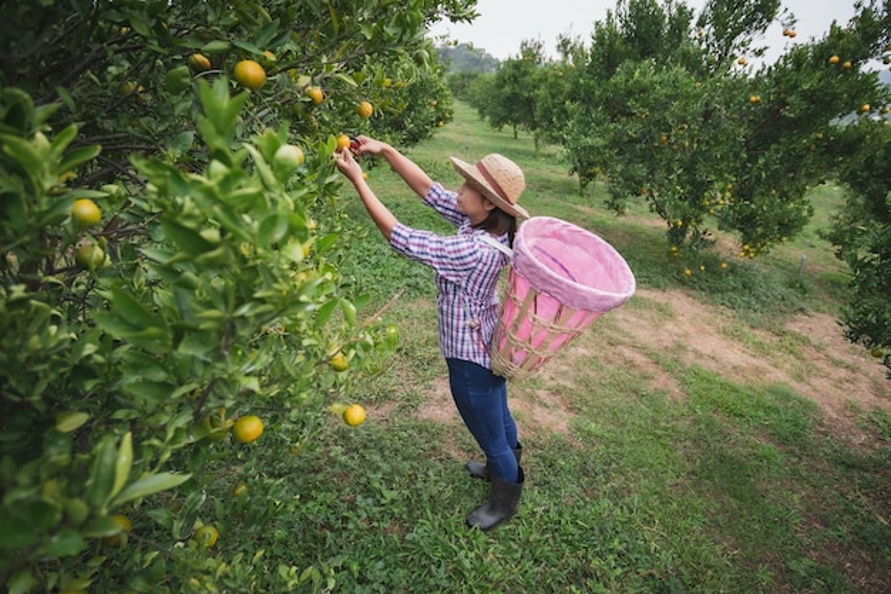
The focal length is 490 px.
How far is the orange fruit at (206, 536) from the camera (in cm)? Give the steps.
Edges: (194, 536), (219, 536)
Real span ≈ 6.4 cm
Span in pixels = 219 − 194 = 25 px
Distance = focal length × real span / span in pixels = 490 × 6.4 / 25 = 125.4 cm
